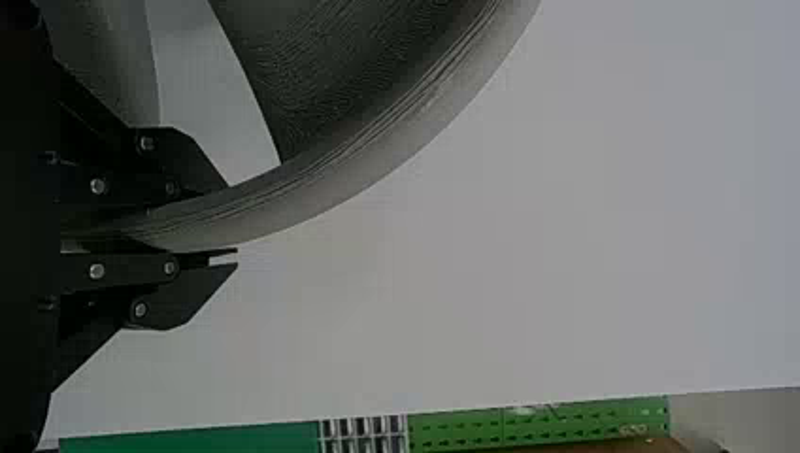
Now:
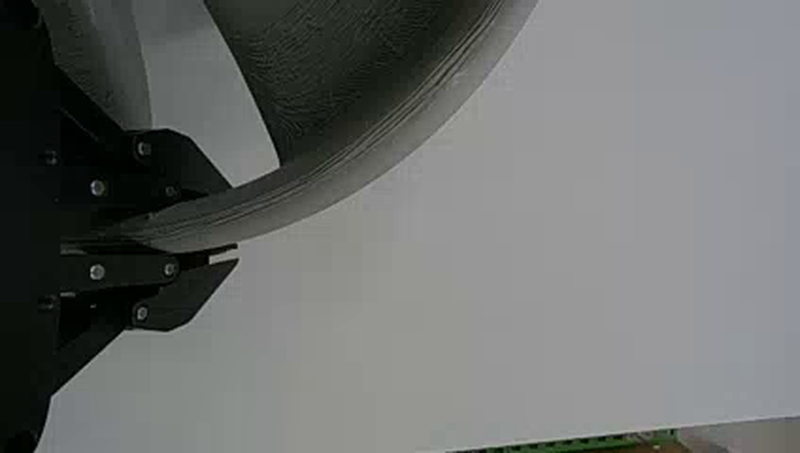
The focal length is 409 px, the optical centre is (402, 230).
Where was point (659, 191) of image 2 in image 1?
[647, 194]
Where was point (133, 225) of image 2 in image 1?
on the gripper
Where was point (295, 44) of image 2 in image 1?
moved
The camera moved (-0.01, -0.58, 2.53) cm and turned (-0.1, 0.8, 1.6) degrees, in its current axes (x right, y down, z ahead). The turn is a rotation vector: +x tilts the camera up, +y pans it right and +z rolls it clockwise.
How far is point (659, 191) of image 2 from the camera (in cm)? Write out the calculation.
Match in image 1: (647, 194)
Lens distortion: small
Without the rotation = (647, 194) rotated by (0.1, -0.8, -1.6) degrees = (638, 187)
Disparity in x = 638 − 659 = -21 px
Pixels from centre = 638 − 402 = 236 px
Depth = (focal length × move right − pixels from centre × move ahead) ÷ disparity = (409 × (-0.01) − 236 × 2.53) ÷ (-21) = (-4.09 − 597.08) ÷ (-21) = -601.17 ÷ (-21) = 28.6 cm
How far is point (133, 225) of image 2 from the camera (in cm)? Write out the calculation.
Match in image 1: it moves with the camera, so can't triangulate
Depth ≈ 10.8 cm
